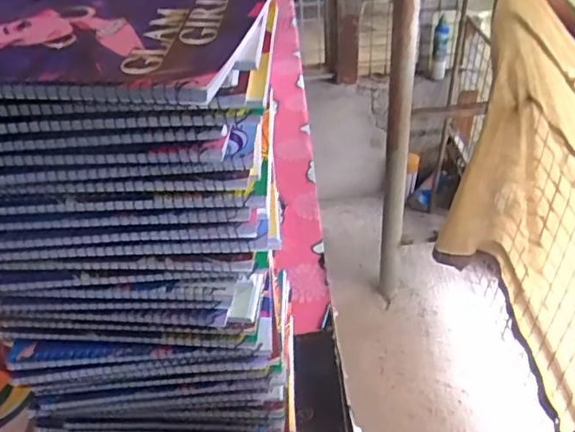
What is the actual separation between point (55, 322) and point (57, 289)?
0.036m

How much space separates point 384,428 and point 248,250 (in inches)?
55.31

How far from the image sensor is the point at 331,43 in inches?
80.67

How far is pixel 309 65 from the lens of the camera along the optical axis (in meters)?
2.157

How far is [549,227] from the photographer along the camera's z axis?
59.84 inches

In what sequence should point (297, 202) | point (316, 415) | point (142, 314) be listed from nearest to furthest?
point (142, 314)
point (316, 415)
point (297, 202)

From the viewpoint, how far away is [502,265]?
1816 millimetres

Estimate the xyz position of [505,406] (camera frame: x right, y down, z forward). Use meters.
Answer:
(0.592, 0.518, 1.612)

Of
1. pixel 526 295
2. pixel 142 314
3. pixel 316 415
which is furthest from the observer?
pixel 526 295

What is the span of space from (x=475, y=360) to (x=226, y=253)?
5.087 ft

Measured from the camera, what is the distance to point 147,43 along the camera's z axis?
0.315 metres

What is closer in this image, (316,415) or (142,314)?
(142,314)

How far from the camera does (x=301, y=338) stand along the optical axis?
0.723 m

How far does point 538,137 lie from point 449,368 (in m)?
0.713

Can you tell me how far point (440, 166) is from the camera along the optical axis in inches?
93.42

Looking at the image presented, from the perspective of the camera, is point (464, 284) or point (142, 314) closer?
point (142, 314)

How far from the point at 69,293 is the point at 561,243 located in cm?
136.2

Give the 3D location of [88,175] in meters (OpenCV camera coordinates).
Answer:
(-0.121, -0.025, 0.344)

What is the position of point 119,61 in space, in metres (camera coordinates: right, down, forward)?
(-0.089, -0.081, 0.297)

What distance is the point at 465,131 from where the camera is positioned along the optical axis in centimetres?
230.9

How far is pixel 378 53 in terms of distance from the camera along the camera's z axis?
7.005 feet

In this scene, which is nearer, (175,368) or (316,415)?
(175,368)

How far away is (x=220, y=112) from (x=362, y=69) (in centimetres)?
191.6
